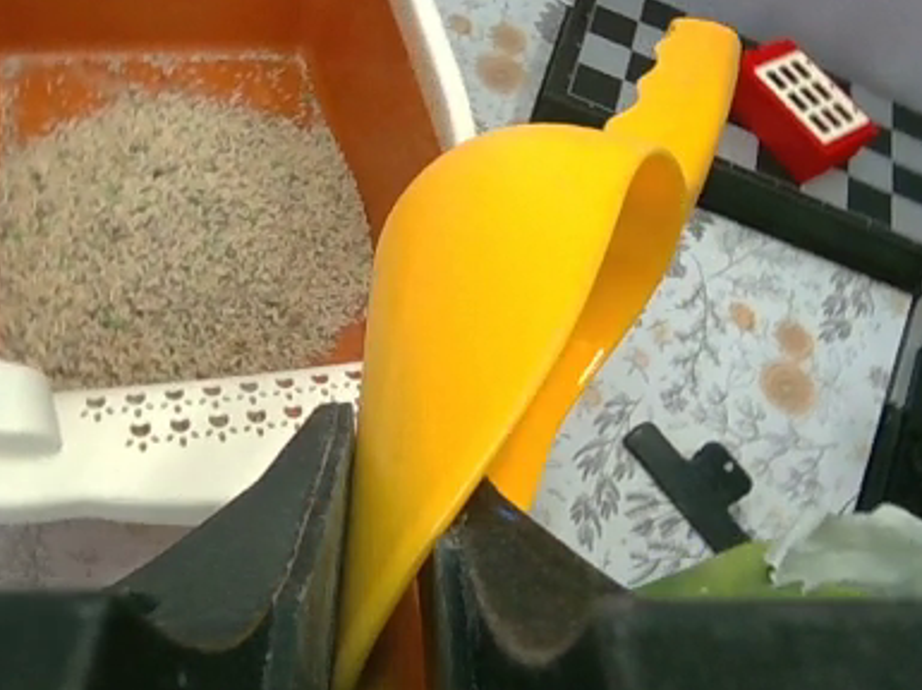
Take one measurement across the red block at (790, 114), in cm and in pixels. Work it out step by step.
Physical size ≈ 6.9 cm
Edges: (762, 143), (828, 77)
Size in the image = √((828 − 762)² + (143 − 77)²) = 93 px
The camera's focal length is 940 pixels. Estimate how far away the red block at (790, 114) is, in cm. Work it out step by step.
Depth = focal length × physical size / size in the image = 940 × 6.9 / 93 = 69.7 cm
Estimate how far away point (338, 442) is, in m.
0.126
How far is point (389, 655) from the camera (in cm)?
11.5
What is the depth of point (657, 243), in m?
0.183
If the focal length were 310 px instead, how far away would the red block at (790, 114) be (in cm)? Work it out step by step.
Depth = focal length × physical size / size in the image = 310 × 6.9 / 93 = 23.0 cm
